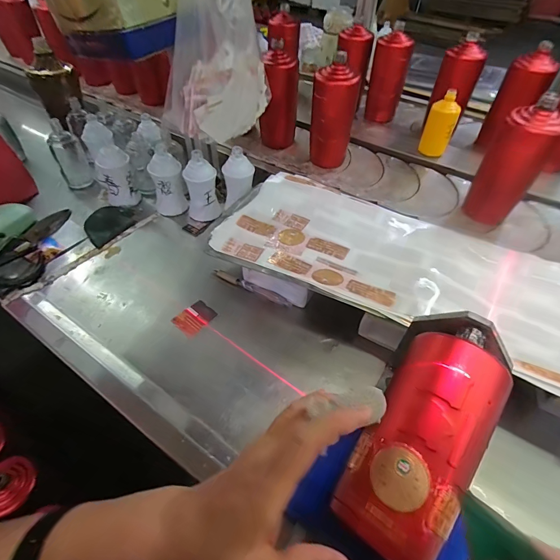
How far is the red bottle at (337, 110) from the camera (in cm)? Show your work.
Opposite edges: (339, 50), (330, 169)
Physical size: about 22.9 cm
Size in pixels = sqrt((339 - 330)^2 + (169 - 50)^2) = 119 px
Focal length: about 330 px
Distance = focal length * physical size / size in pixels = 330 * 22.9 / 119 = 63.5 cm
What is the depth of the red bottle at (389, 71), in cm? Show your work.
Opposite edges: (397, 29), (379, 123)
Physical size: about 22.8 cm
Size in pixels = sqrt((397 - 379)^2 + (123 - 29)^2) = 96 px
Distance = focal length * physical size / size in pixels = 330 * 22.8 / 96 = 78.4 cm
